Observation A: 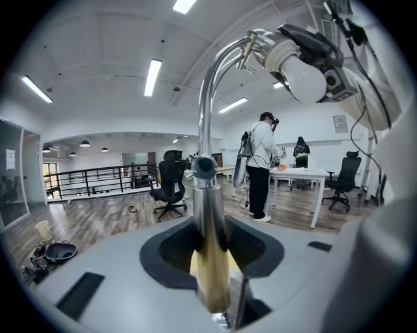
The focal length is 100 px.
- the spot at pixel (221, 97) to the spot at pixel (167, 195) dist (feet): 12.4
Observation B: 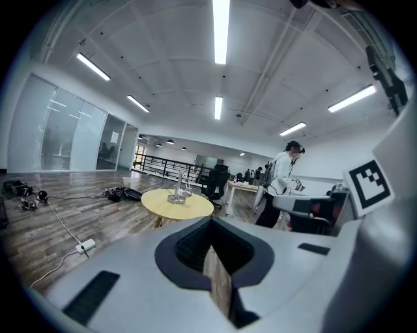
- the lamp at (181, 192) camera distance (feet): 2.3
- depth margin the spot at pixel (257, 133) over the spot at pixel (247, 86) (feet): 6.7
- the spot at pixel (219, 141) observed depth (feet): 14.8
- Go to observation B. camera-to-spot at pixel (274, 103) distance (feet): 8.3
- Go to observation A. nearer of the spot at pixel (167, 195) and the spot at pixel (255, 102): spot at pixel (167, 195)
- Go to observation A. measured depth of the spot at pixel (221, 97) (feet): 10.7
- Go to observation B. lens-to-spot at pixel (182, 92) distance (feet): 10.8
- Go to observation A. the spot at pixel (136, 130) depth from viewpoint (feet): 9.3
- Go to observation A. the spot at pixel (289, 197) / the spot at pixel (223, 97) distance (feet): 12.9
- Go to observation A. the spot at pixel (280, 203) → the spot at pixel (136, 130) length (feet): 15.3
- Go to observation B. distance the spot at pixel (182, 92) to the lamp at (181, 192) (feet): 13.7
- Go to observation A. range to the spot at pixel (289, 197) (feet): 6.5
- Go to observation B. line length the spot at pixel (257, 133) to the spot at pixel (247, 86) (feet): 8.2
